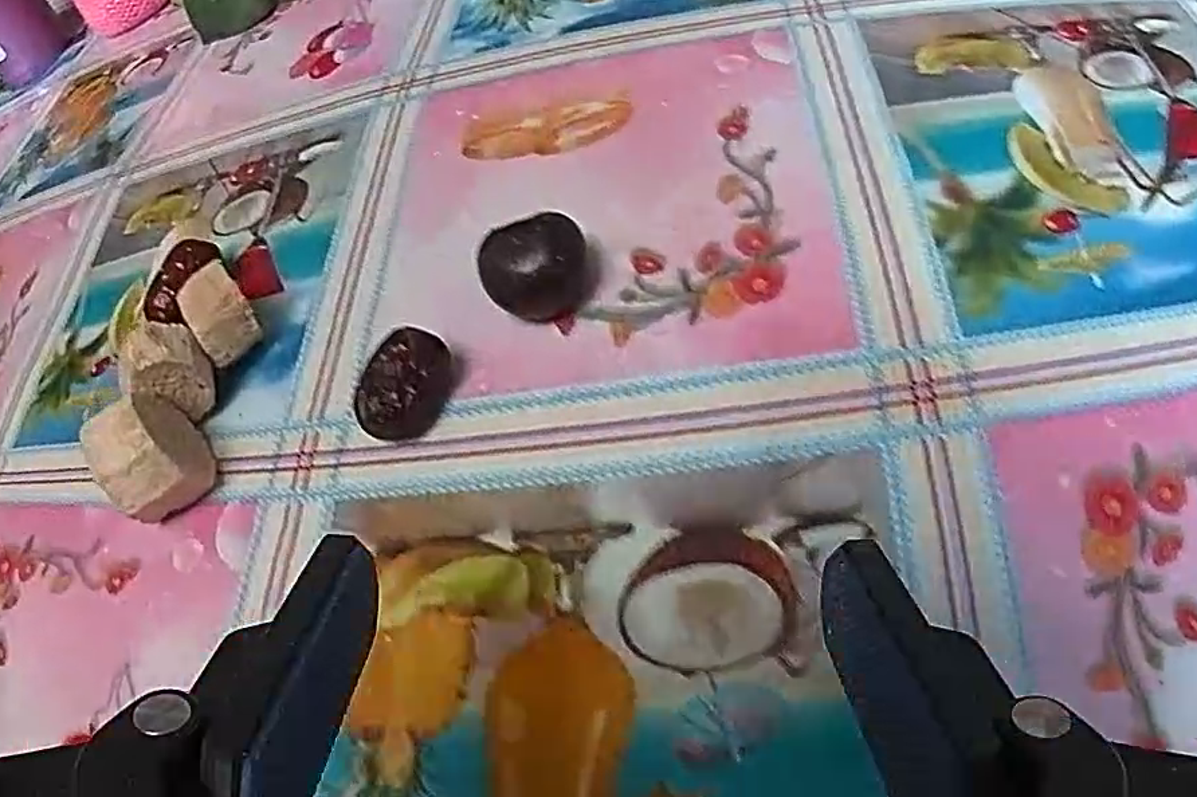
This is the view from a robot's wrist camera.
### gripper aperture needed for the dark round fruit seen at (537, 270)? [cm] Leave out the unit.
2.6

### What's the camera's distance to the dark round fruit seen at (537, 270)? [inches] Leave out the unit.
7.5

